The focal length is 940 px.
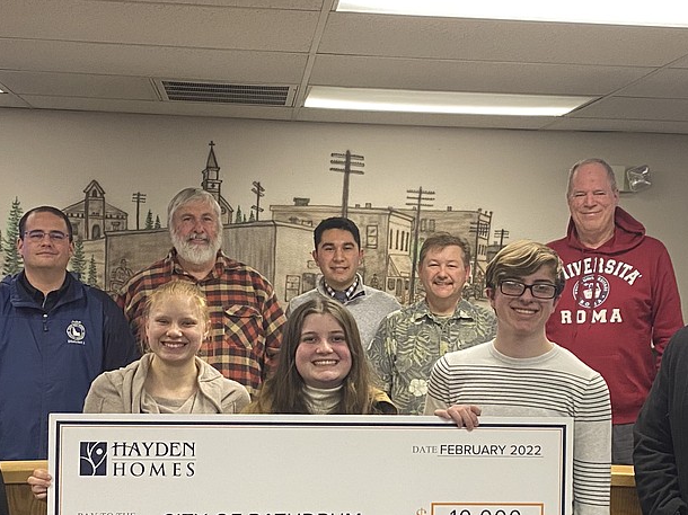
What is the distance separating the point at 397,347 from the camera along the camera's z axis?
9.98 ft

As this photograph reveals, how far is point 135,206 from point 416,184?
5.27 ft

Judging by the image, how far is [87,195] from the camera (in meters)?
5.28

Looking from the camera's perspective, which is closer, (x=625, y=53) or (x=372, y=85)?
(x=625, y=53)

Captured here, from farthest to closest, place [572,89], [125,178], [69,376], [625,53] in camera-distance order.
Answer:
[125,178] > [572,89] > [625,53] > [69,376]

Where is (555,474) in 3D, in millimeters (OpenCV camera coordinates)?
(440, 453, 1909)

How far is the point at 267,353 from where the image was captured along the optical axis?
352 cm

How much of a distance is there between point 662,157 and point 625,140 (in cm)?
26

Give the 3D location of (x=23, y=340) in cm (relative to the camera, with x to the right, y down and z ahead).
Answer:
(-108, 28, 314)

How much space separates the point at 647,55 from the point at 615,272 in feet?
2.78

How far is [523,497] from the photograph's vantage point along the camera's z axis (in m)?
1.90

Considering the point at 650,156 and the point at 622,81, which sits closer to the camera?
the point at 622,81

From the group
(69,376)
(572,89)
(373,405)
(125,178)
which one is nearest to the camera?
(373,405)

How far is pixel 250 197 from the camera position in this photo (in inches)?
212

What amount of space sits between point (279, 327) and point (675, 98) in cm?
230

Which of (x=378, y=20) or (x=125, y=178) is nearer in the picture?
(x=378, y=20)

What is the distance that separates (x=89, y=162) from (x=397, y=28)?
2.51 m

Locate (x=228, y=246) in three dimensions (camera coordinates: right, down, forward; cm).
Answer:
(-66, -6, 535)

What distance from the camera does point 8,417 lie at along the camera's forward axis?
3.14m

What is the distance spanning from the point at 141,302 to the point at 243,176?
189cm

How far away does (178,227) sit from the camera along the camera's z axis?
353 cm

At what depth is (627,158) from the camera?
5.56 meters

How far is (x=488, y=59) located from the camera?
3.83m
